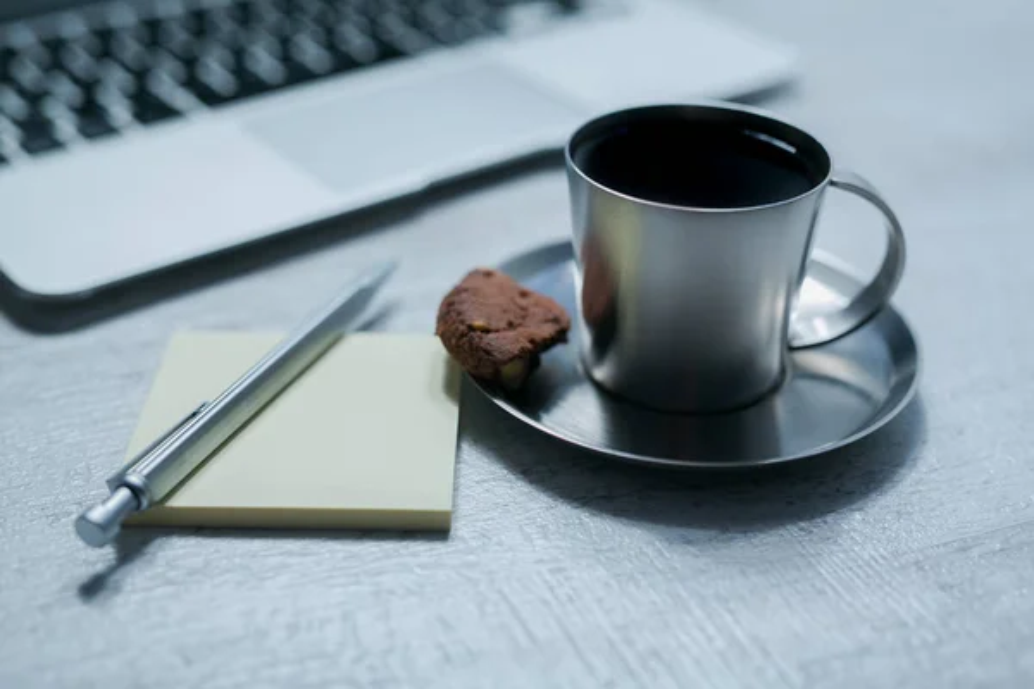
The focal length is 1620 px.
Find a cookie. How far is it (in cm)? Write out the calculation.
Pixel: (498, 326)
Edges: (438, 310), (564, 340)
Span in pixels = sqrt((564 - 438)^2 + (340 - 310)^2) = 130 px
Physical span ≈ 3.2 cm
Depth = focal length * physical span / span in pixels = 1620 * 3.2 / 130 = 39.9 cm
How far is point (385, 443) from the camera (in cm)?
39.0
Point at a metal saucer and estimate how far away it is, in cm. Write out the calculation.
Pixel: (741, 436)
Edges: (483, 388), (914, 388)
Span in pixels = 914 - 483 = 431 px
Physical span ≈ 10.7 cm
Depth = focal length * physical span / span in pixels = 1620 * 10.7 / 431 = 40.2 cm
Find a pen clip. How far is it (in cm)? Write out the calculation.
Pixel: (154, 446)
Edges: (107, 486), (205, 402)
Span in pixels = sqrt((205 - 107)^2 + (486 - 402)^2) = 129 px
Physical span ≈ 2.9 cm
Depth = focal length * physical span / span in pixels = 1620 * 2.9 / 129 = 36.4 cm
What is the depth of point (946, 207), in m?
0.520
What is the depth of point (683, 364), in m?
0.393
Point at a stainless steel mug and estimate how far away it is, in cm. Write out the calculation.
Pixel: (703, 252)
Edges: (700, 107), (707, 410)
Span in pixels = sqrt((707 - 700)^2 + (410 - 107)^2) = 303 px
Physical span ≈ 7.3 cm
Depth = focal length * physical span / span in pixels = 1620 * 7.3 / 303 = 39.0 cm
